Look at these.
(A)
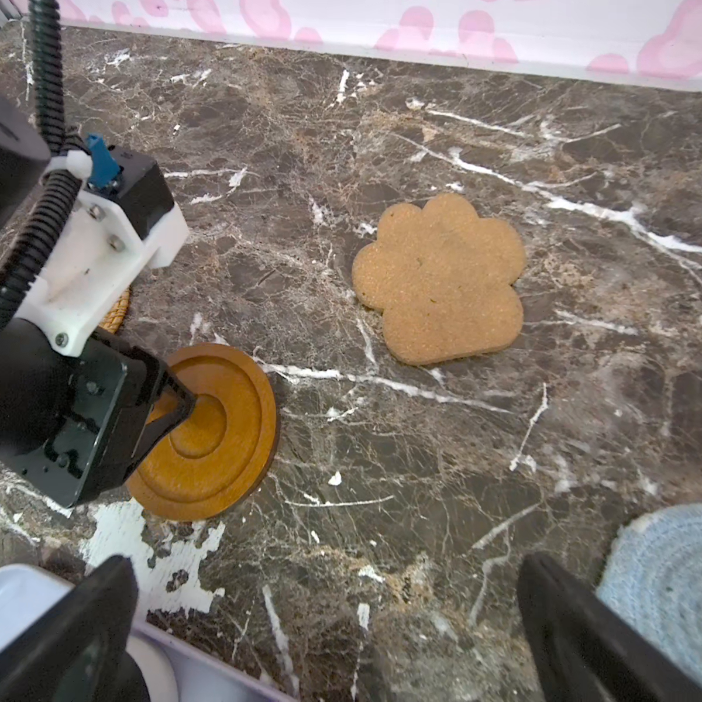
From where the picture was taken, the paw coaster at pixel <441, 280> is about 10.7in away.
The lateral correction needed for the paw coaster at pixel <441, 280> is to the right.
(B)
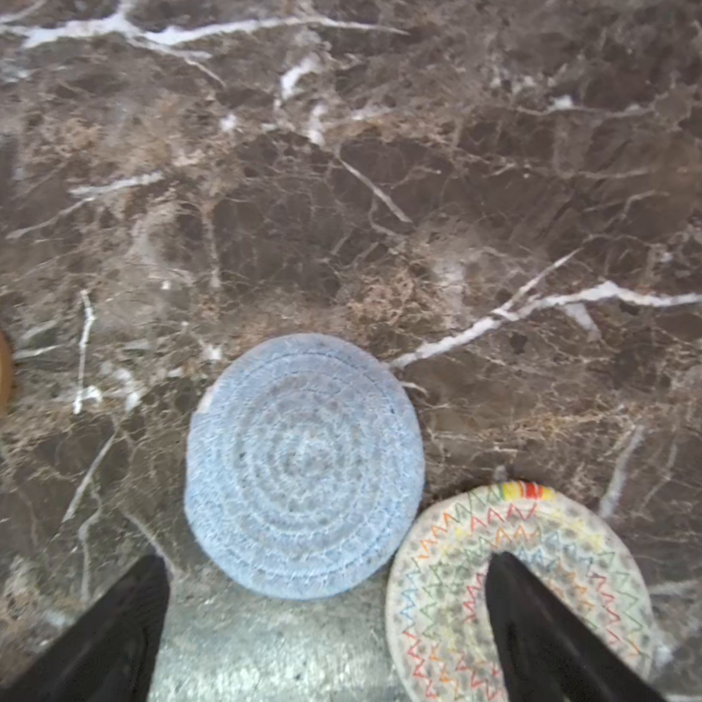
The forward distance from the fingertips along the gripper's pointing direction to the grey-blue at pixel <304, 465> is 2.8in.
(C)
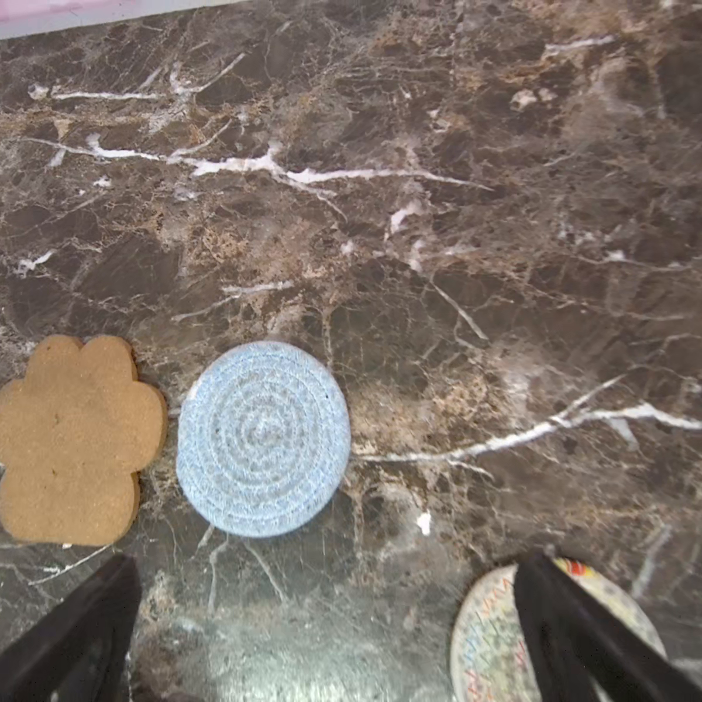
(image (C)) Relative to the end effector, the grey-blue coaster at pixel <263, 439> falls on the left.
